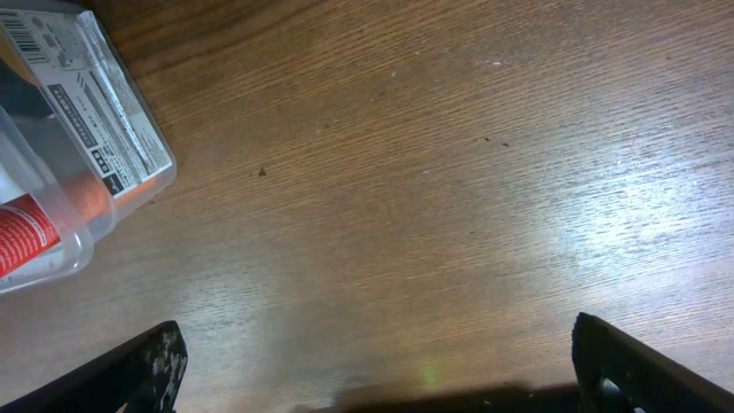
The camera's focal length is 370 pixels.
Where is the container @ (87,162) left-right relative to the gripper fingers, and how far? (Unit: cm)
13.4 cm left

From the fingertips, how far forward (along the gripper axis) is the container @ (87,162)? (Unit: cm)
Approx. 9.9 cm

